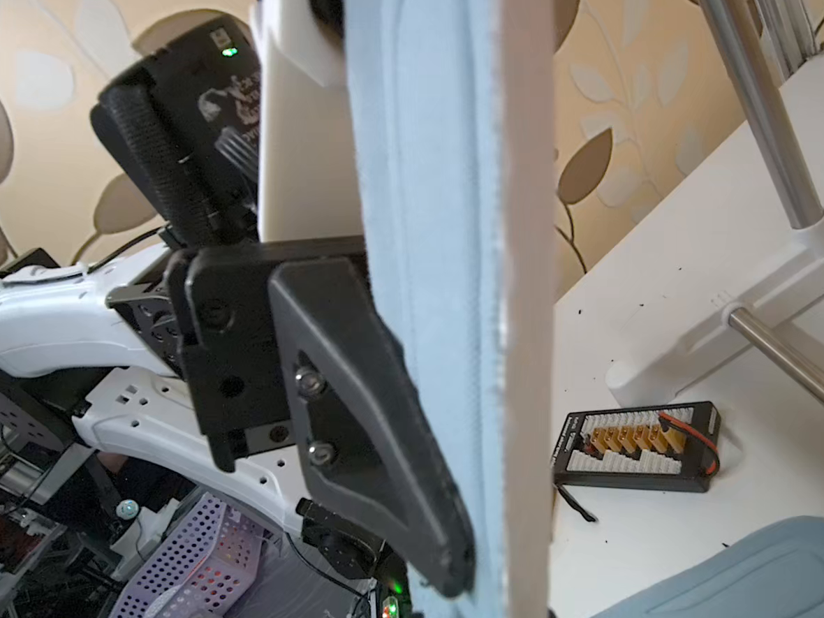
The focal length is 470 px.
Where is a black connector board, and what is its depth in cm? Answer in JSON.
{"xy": [623, 447], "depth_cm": 39.8}
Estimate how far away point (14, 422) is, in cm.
37.8
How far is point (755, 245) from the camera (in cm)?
46.7
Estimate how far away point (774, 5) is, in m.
0.630
